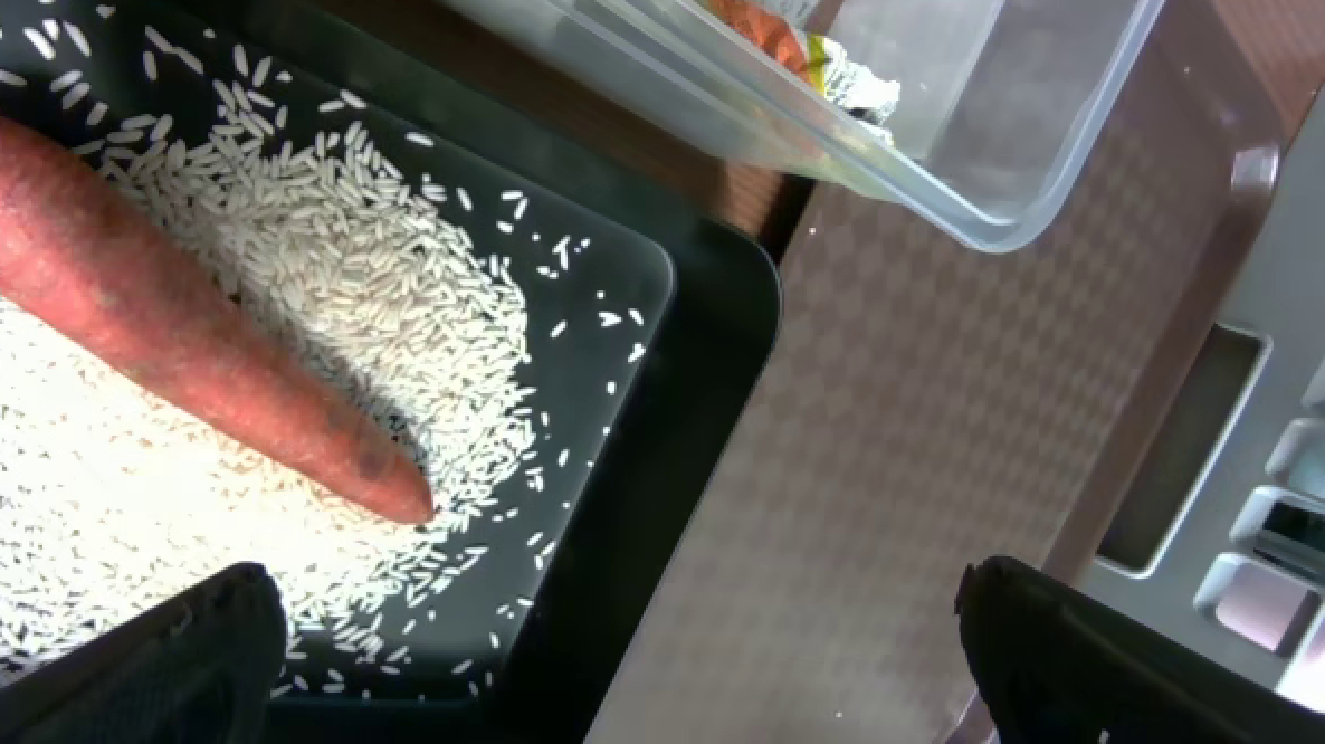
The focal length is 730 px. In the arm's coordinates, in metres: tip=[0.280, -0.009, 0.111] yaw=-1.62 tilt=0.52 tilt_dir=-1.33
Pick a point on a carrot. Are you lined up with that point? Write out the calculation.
Carrot: pixel (1, 195)
Where the gripper would land: (398, 348)
Gap right in the picture: about -0.071 m
Gap up in the picture: about 0.047 m
Picture right, in the arm's axes = (cos(yaw), sin(yaw)) = (cos(-1.62), sin(-1.62)) = (-0.049, -0.999)
Picture up, in the arm's axes = (-sin(yaw), cos(yaw)) = (0.999, -0.049)
Move = gap right * picture right + gap up * picture up = -0.071 * (-0.049, -0.999) + 0.047 * (0.999, -0.049) = (0.050, 0.069) m
New position = tip + move = (0.280, -0.009) + (0.050, 0.069) = (0.330, 0.060) m
Distance to move = sqrt(0.050^2 + 0.069^2) = 0.085 m
Lined up (within 0.02 m)? 0.085 >= 0.02, so no
